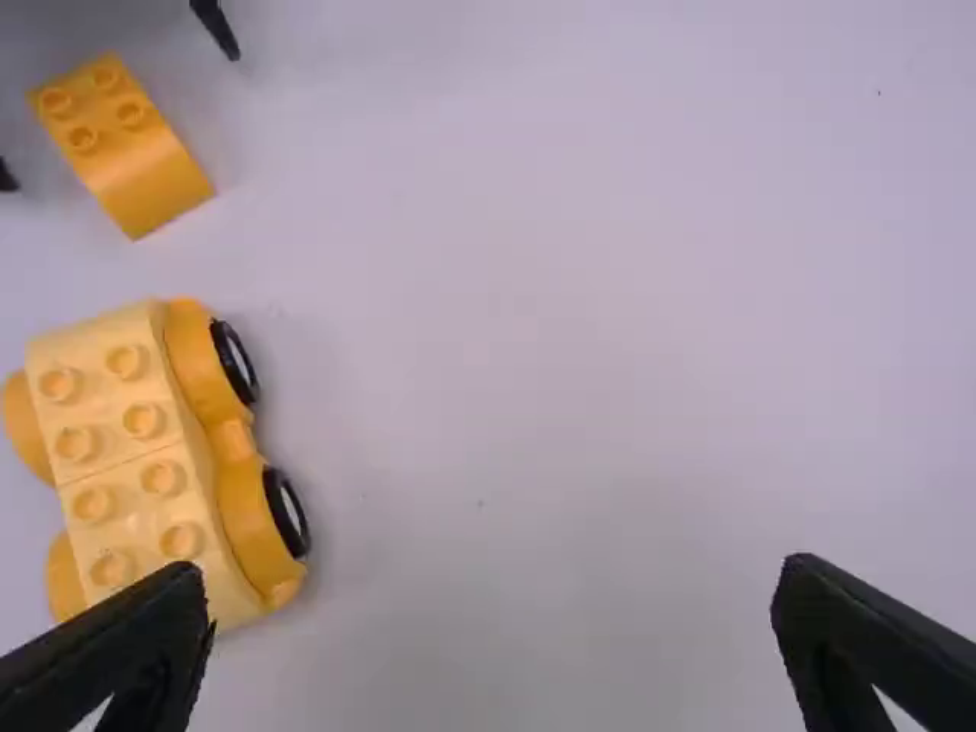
The side-to-side move that centers the gripper on the car at [160, 458] is 83 millimetres to the left.
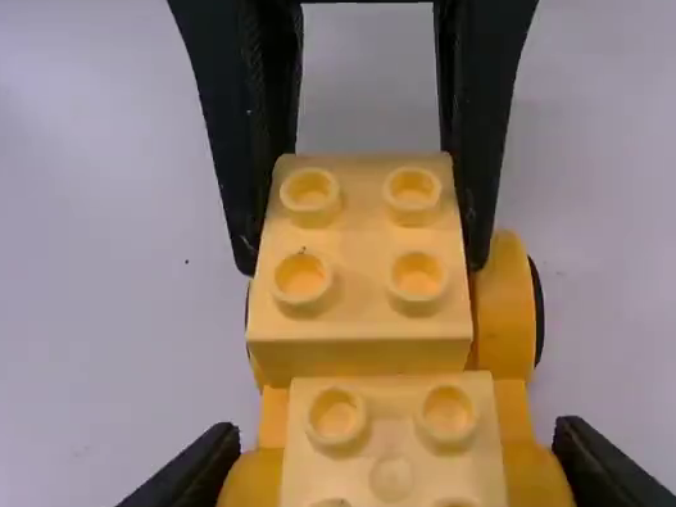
The side-to-side move that centers the gripper on the black wheel at [538, 311] is 28 millimetres to the right.
